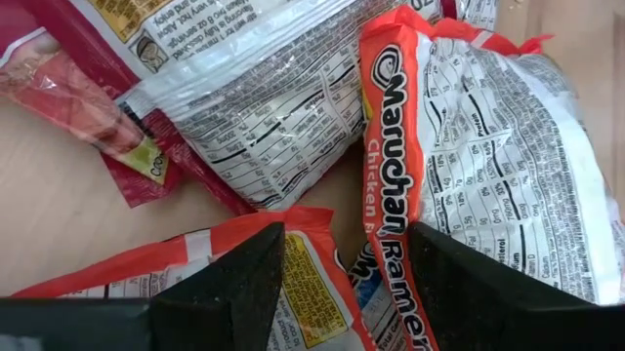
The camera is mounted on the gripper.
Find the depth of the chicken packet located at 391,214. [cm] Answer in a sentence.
The chicken packet located at 391,214 sits about 11 cm away.

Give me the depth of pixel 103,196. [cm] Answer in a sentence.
That's 11 cm.

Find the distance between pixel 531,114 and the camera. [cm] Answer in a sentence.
Pixel 531,114 sits about 12 cm away.

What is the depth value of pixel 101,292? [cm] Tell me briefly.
Somewhere near 9 cm.

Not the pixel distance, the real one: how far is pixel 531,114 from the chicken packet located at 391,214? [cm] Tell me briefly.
Just about 7 cm.

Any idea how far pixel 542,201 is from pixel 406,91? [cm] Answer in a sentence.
It's about 6 cm.

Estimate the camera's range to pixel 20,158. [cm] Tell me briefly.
Looks like 11 cm.

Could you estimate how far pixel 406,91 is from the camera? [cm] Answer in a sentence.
Pixel 406,91 sits about 11 cm away.

